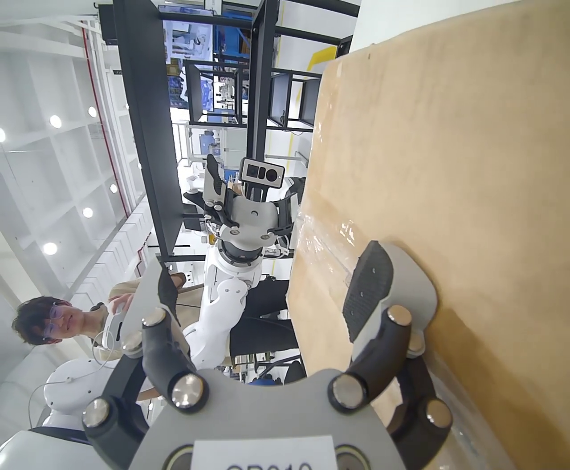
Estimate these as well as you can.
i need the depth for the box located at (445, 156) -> 77 millimeters.
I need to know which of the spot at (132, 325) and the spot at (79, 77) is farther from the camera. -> The spot at (79, 77).
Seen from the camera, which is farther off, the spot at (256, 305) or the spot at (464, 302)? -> The spot at (256, 305).
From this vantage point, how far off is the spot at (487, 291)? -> 62 millimeters.
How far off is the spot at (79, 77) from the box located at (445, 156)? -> 5531 millimeters.
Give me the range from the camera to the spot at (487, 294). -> 63 millimeters.
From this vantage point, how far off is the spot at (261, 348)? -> 825 millimeters.
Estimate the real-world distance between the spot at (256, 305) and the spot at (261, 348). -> 158 millimeters.
